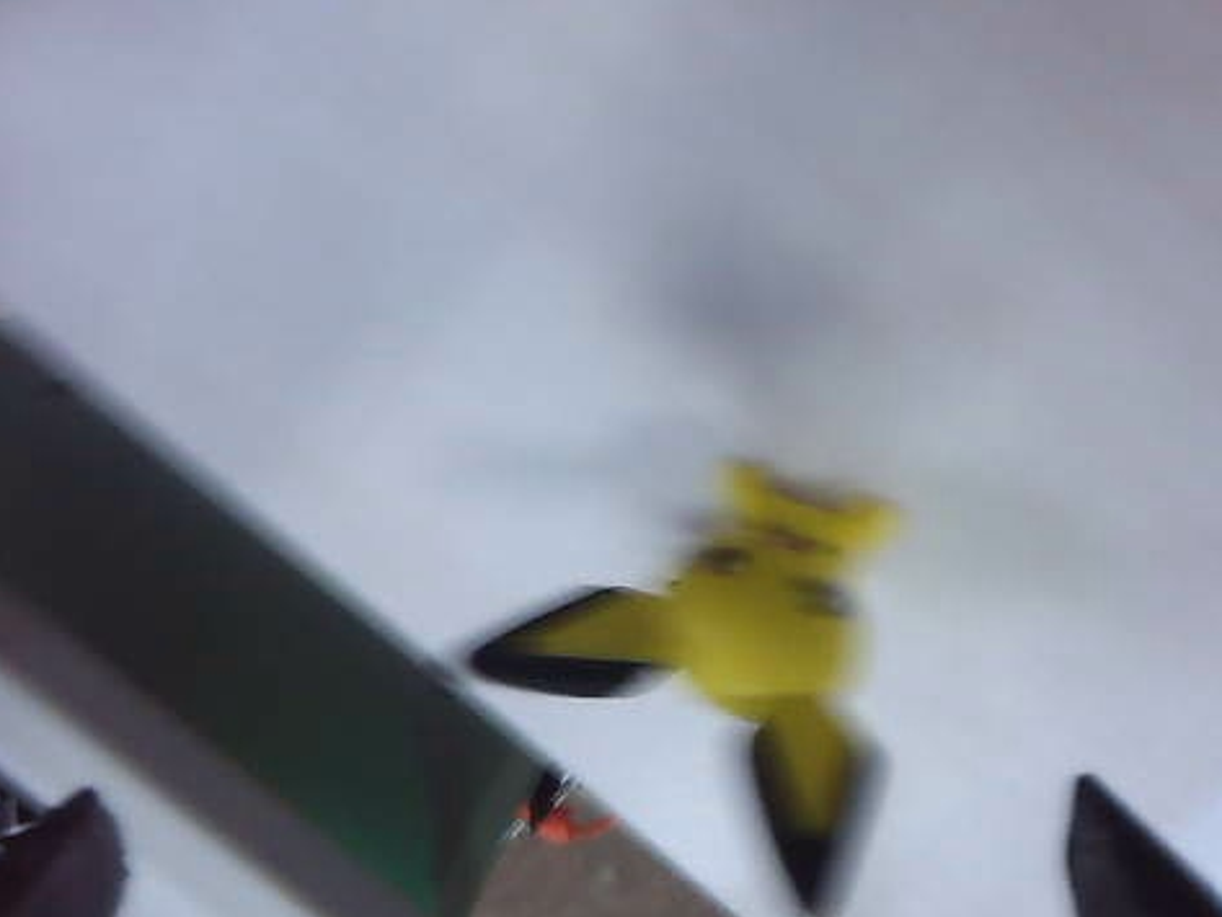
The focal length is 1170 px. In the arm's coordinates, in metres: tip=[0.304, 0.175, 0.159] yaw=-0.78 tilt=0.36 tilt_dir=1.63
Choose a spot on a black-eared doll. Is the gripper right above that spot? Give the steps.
Black-eared doll: pixel (768, 626)
Spot straight below the gripper: (853, 345)
Gap right in the picture ~ -0.004 m
Gap up in the picture ~ -0.033 m
Picture right, in the arm's axes = (cos(yaw), sin(yaw)) = (cos(-0.78), sin(-0.78)) = (0.711, -0.703)
Picture up, in the arm's axes = (-sin(yaw), cos(yaw)) = (0.703, 0.711)
Move = gap right * picture right + gap up * picture up = -0.004 * (0.711, -0.703) + (-0.033) * (0.703, 0.711) = (-0.026, -0.021) m
Target = tip + move = (0.304, 0.175) + (-0.026, -0.021) = (0.278, 0.154) m
Length of the move = sqrt((-0.026)**2 + (-0.021)**2) = 0.033 m
Lined up (within 0.02 m)? 0.033 >= 0.02, so no
